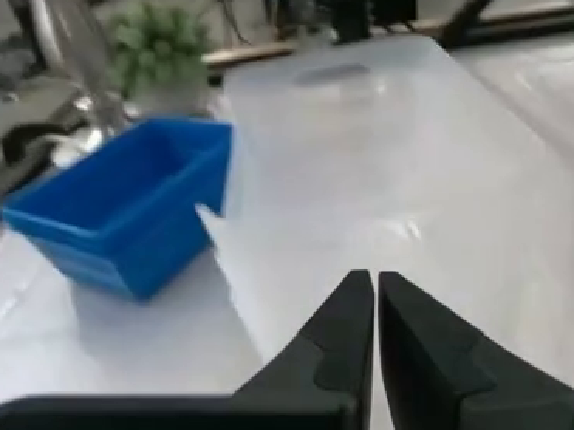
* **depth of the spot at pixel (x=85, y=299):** 38.7 centimeters
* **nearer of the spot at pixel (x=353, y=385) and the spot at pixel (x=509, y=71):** the spot at pixel (x=353, y=385)
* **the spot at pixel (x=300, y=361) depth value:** 6.5 centimeters
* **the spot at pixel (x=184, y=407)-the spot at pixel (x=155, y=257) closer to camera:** the spot at pixel (x=184, y=407)
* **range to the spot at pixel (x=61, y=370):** 33.2 centimeters
